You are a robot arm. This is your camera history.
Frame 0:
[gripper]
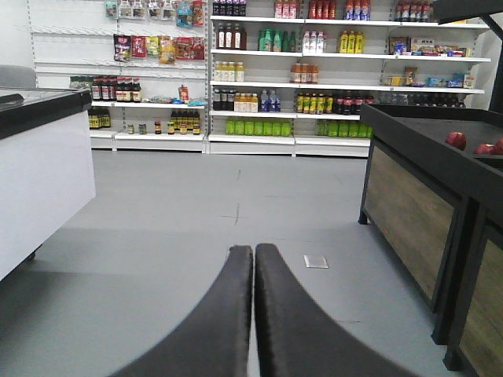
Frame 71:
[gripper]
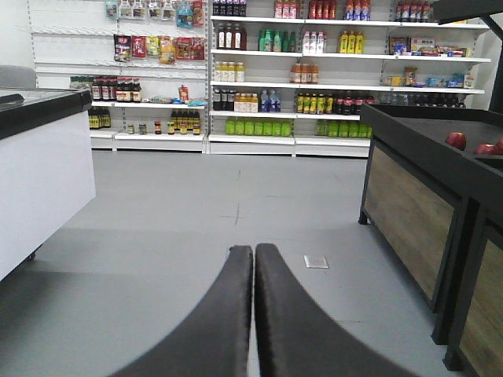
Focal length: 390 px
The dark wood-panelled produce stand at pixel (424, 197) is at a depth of 5.2 ft.
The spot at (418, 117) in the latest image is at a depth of 7.4 ft.
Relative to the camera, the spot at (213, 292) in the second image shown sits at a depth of 0.3 ft.
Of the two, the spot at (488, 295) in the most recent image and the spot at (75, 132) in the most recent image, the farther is the spot at (75, 132) in the most recent image.
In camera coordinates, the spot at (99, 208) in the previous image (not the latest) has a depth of 8.5 ft.
